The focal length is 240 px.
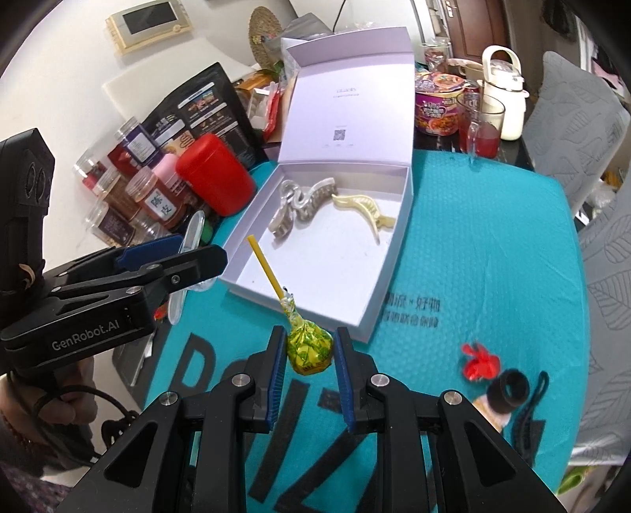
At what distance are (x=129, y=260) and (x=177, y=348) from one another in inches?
10.45

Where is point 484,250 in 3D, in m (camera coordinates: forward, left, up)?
(0.246, -0.218, 0.024)

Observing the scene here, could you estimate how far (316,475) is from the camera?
0.637ft

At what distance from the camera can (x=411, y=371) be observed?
0.726 ft

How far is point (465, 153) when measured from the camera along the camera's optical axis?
1.060 feet

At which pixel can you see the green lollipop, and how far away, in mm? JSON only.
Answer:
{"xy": [310, 351], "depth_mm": 108}

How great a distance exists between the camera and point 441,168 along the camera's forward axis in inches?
12.59

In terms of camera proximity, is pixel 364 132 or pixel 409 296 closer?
pixel 409 296

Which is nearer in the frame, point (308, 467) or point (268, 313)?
point (308, 467)

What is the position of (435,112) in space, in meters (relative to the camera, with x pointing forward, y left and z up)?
(0.337, -0.231, 0.291)

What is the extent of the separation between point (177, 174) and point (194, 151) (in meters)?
0.073

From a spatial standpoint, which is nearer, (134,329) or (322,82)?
(134,329)

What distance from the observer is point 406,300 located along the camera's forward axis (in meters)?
0.262

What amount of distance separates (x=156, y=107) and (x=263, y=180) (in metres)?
0.297

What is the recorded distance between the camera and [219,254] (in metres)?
0.135

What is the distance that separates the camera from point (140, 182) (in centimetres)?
31.6

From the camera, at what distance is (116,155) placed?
0.360 meters

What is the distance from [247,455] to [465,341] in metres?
0.288
